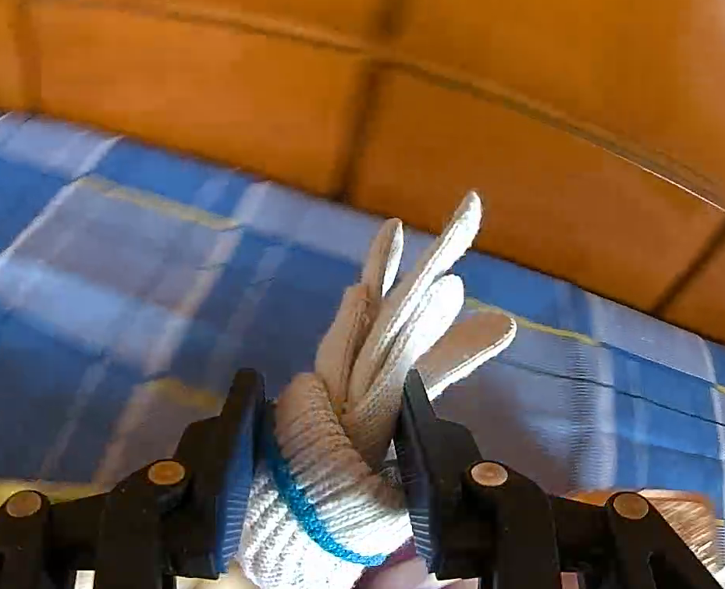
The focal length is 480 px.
**Give me the range from the camera to the surface at x=228, y=26. Answer in millimetres. A rough figure will do.**
approximately 345 millimetres

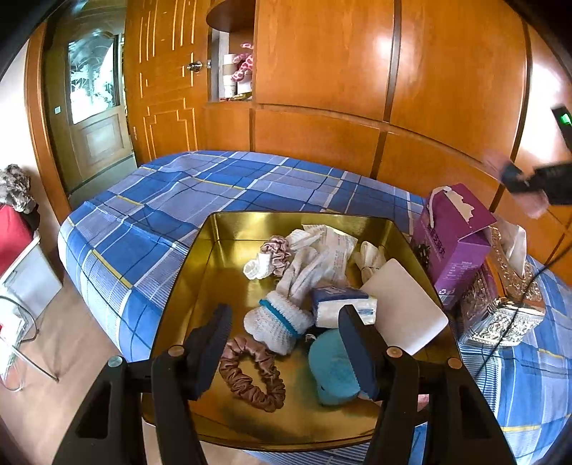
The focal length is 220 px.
**Give me the range from the camera to the surface at x=401, y=261. Answer in millimetres. A rough figure will do.**
approximately 276 millimetres

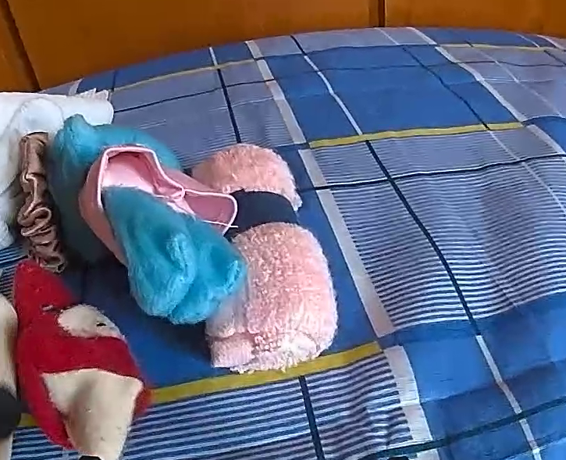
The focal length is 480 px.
**Give me the range from the camera to the surface at x=540, y=272. Answer in millimetres. A rough figure will do.**
approximately 212 millimetres

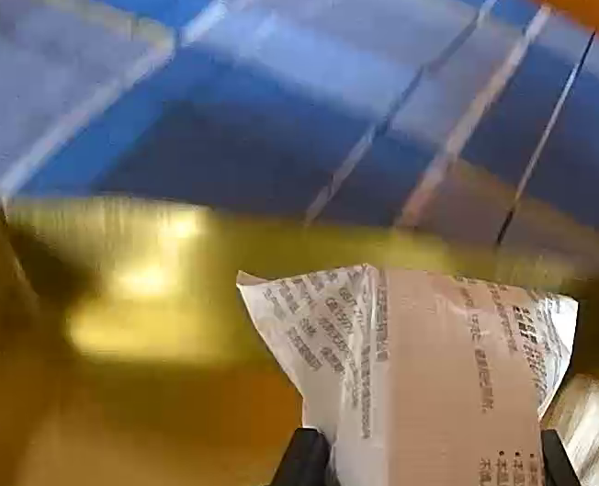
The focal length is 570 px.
**Give me the range from the camera to the surface at x=220, y=391. Answer in millimetres. A rough figure will do.**
approximately 197 millimetres

